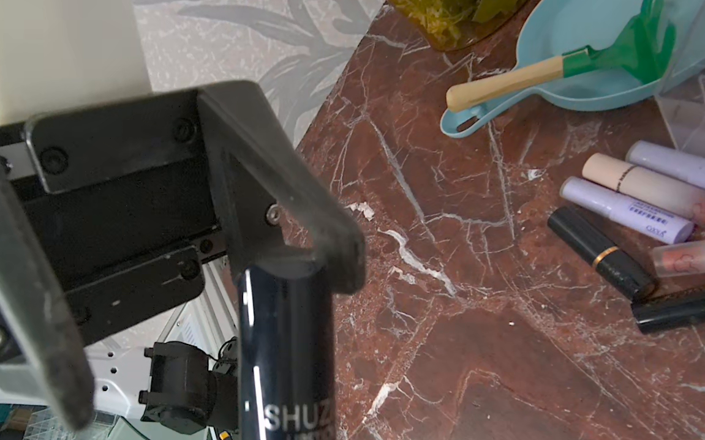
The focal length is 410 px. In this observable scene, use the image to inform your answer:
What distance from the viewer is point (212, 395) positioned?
458 mm

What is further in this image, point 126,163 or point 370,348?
point 370,348

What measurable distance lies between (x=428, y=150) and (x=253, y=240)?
37.0 centimetres

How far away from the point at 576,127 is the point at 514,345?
0.177m

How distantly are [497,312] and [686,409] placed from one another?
125 mm

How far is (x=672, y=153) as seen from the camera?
0.321 metres

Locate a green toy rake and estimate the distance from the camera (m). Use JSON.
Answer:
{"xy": [628, 49], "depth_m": 0.376}

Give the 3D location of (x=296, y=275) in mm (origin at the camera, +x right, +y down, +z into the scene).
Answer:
(-11, 10, 78)

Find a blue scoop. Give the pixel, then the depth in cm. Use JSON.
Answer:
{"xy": [601, 24], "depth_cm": 41.1}

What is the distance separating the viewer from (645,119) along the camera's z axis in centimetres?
35.8

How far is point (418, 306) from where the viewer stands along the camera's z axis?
0.413m

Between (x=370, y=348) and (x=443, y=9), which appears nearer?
(x=370, y=348)

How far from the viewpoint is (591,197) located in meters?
0.340

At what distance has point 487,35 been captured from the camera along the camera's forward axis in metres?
0.493

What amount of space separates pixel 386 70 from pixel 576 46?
0.238 meters

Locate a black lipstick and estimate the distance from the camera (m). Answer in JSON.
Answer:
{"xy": [286, 358], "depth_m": 0.076}

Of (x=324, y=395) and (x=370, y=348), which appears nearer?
(x=324, y=395)

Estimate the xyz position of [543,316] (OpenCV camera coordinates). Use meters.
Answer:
(0.143, 0.071, 0.340)

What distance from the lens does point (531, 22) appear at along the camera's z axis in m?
0.433

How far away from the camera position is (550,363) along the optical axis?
0.322 meters
